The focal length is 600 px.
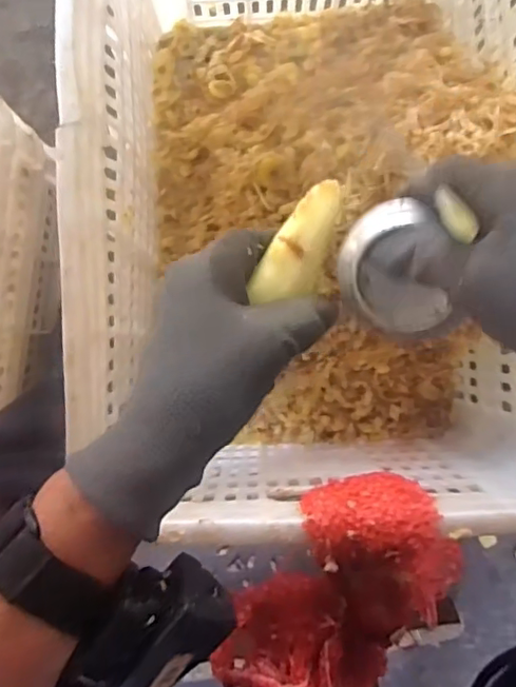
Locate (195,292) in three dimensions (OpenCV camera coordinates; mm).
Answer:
(-27, -24, 250)

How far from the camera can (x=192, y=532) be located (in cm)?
39.8

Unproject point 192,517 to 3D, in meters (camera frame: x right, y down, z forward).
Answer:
(-0.044, 0.110, 0.404)

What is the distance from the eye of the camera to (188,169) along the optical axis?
0.65 metres

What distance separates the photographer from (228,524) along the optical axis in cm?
40.2

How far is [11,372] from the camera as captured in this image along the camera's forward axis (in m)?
0.59

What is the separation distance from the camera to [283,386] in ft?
2.10

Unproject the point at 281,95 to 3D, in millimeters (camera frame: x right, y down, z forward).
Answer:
(24, -275, 627)

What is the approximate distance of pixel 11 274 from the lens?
1.864 feet

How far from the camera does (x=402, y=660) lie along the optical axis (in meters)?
0.69

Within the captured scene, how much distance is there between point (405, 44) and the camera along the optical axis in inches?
23.68

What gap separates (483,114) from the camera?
1.476ft
